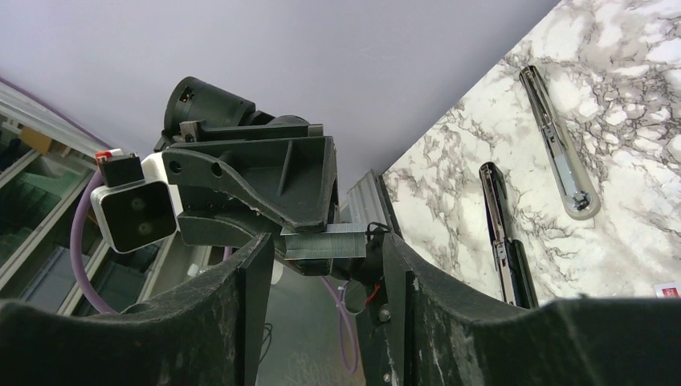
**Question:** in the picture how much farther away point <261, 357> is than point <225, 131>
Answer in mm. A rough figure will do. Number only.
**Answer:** 642

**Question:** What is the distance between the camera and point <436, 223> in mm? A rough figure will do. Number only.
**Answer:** 608

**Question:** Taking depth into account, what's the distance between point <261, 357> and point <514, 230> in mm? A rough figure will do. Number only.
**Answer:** 679

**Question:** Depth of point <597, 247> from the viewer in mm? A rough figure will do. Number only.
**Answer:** 388

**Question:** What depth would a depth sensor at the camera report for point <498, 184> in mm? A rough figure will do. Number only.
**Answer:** 516

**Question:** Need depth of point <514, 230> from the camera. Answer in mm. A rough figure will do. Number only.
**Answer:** 481

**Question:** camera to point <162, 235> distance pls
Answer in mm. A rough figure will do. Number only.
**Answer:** 241

